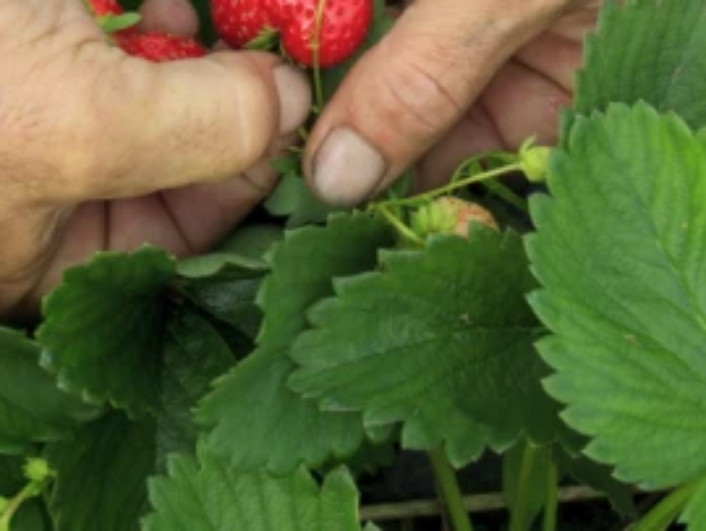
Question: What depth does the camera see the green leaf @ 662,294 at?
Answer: approximately 0.42 metres

